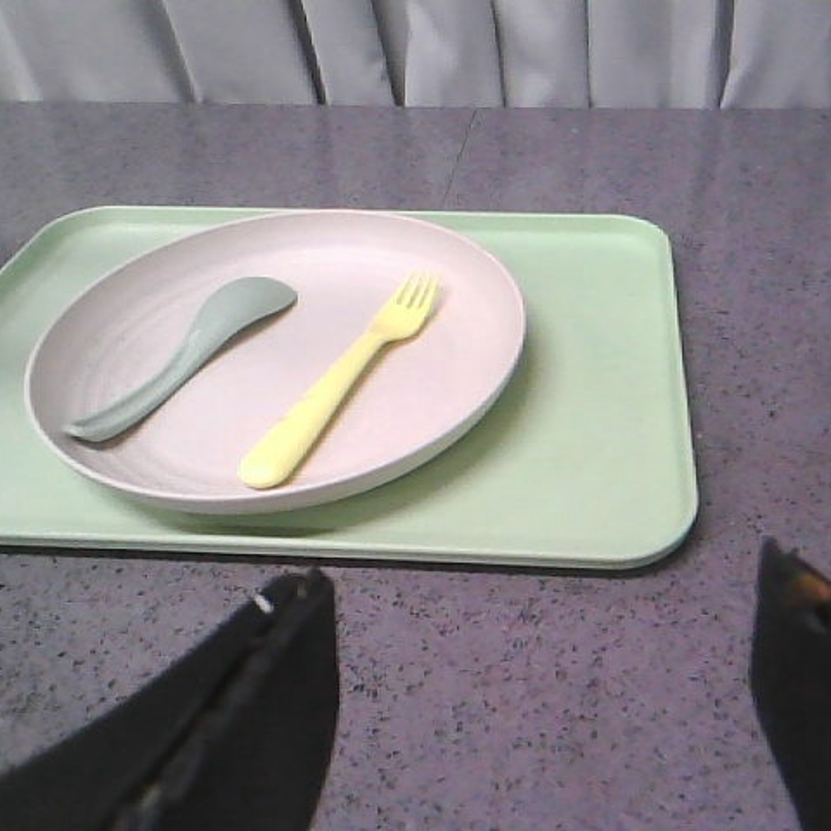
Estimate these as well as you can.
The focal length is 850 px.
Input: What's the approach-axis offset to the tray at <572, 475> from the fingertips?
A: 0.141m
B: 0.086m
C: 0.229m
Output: C
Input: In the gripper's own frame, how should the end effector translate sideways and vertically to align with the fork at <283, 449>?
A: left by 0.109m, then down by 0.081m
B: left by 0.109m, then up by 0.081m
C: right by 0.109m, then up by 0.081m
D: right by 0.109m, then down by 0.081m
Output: A
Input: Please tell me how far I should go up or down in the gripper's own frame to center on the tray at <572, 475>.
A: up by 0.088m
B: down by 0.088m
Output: B
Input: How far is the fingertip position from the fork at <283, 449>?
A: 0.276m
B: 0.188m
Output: A
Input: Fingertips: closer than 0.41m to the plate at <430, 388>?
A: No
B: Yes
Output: B
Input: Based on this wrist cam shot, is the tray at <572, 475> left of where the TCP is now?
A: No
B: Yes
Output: A
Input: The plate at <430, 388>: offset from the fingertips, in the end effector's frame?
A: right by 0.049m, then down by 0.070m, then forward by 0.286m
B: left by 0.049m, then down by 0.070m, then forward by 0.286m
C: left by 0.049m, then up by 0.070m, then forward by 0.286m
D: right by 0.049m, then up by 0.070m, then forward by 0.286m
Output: B
